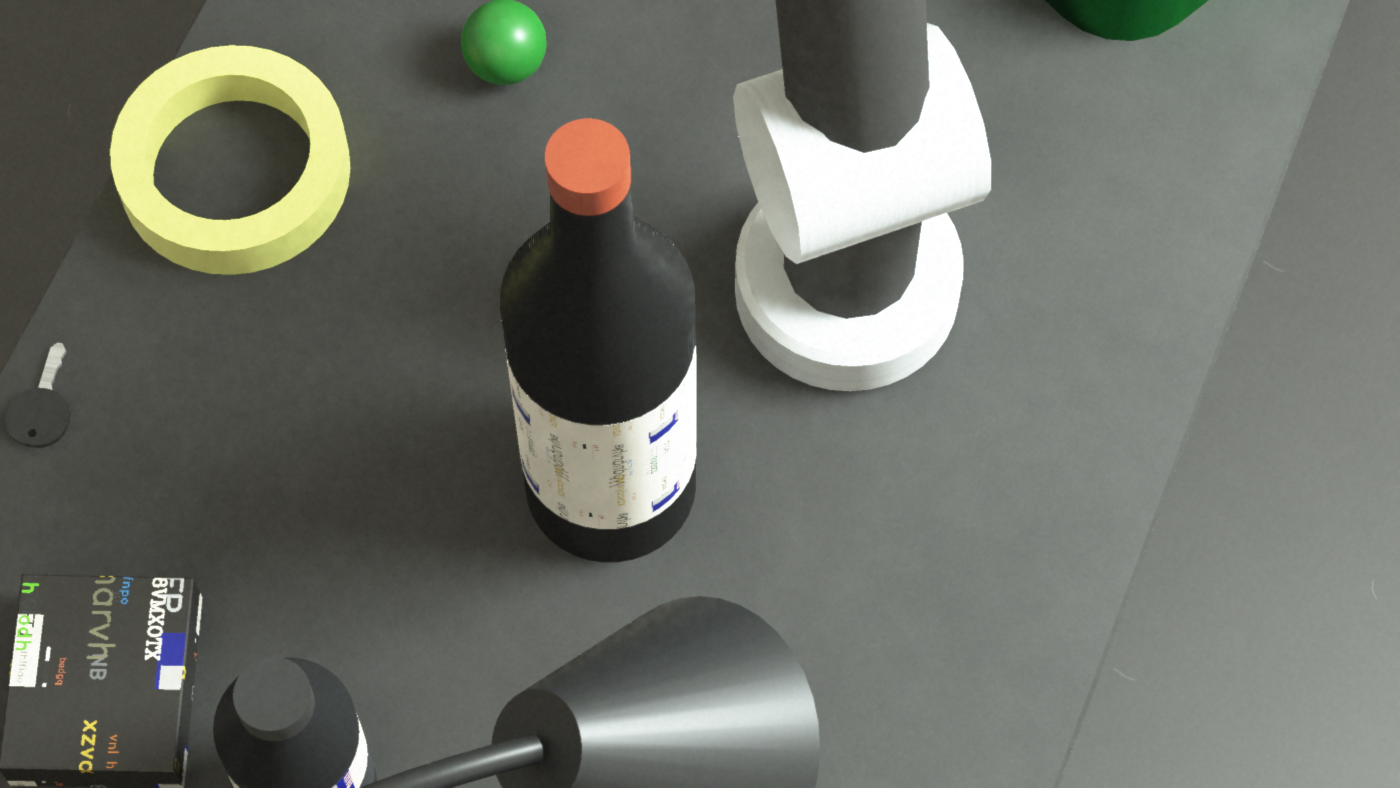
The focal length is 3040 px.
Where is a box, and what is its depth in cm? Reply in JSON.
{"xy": [101, 682], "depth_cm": 128.1}
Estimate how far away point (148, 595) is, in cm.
129.7
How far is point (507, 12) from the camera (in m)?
1.401
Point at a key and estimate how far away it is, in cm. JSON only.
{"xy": [40, 408], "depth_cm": 135.8}
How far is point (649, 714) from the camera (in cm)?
102.9
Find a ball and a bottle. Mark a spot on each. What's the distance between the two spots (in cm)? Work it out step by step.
Ball: pixel (503, 42), depth ≈ 139.7 cm
Bottle: pixel (291, 729), depth ≈ 117.2 cm
Offset in the image plane ≈ 29.9 cm
Depth offset = 139.7 - 117.2 = 22.5 cm
Straight-line distance = √(offset in the image plane² + depth offset²) = √(29.9² + 22.5²) = 37.4 cm
